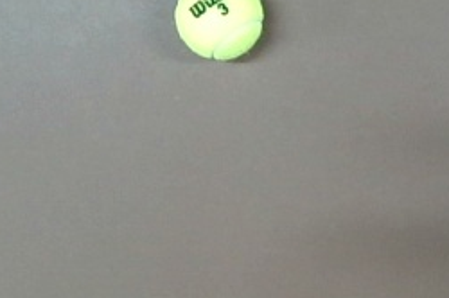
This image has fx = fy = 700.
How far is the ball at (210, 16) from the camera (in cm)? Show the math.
True span ≈ 6.8 cm
Edge pixels: (175, 16), (263, 16)
Span in pixels = 263 − 175 = 88 px
Depth = focal length × true span / span in pixels = 700 × 6.8 / 88 = 54.1 cm
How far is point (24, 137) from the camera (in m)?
0.603
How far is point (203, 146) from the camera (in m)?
0.606
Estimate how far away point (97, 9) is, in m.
0.586
